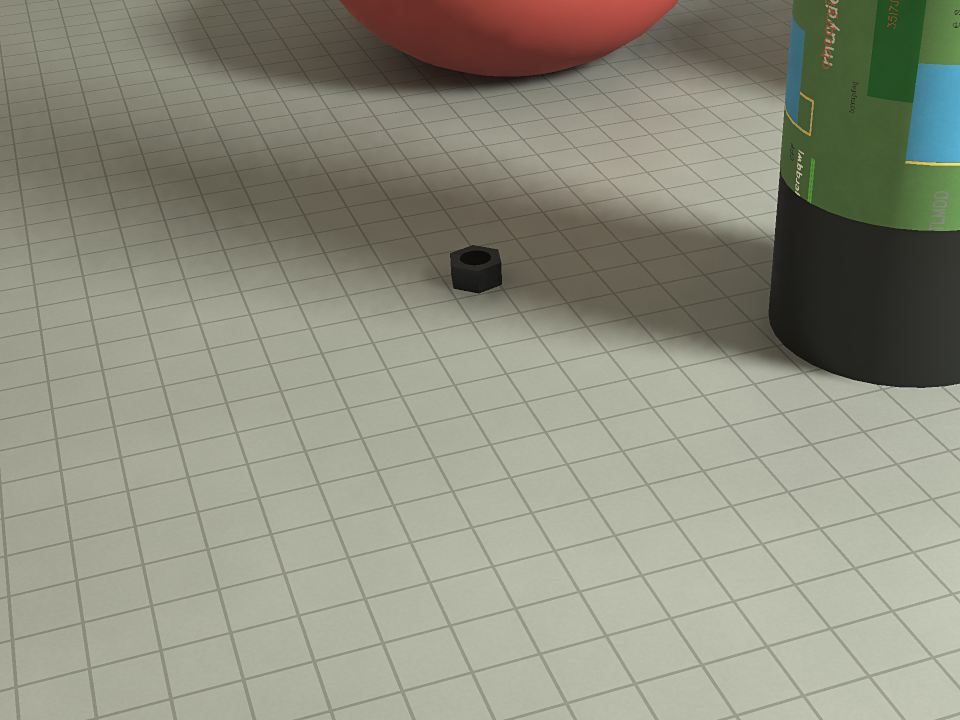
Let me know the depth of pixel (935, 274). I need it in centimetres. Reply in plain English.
Close to 30.5 cm.
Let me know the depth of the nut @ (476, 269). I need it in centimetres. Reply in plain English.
Close to 36.3 cm.
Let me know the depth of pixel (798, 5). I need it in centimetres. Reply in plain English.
Close to 30.2 cm.
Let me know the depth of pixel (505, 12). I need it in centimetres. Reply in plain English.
Close to 44.7 cm.
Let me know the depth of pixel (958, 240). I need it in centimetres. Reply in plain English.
Close to 30.1 cm.
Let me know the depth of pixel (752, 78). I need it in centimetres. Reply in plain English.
Close to 48.7 cm.
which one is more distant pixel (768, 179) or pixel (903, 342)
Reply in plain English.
Pixel (768, 179), by depth.
